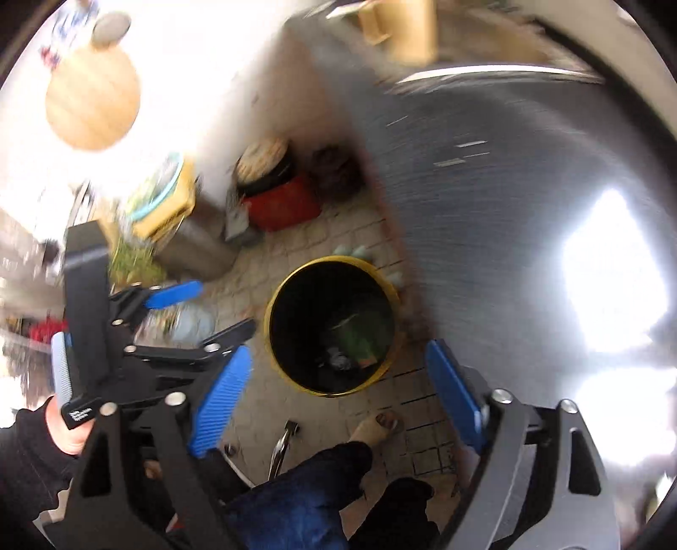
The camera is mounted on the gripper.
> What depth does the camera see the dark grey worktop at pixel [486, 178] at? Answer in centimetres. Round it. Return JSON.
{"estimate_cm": 16}
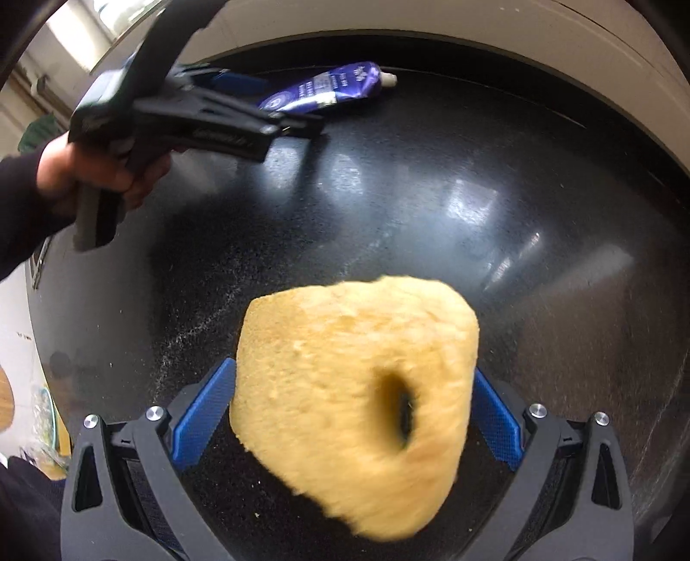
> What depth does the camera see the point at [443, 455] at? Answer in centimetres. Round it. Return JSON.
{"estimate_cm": 7}
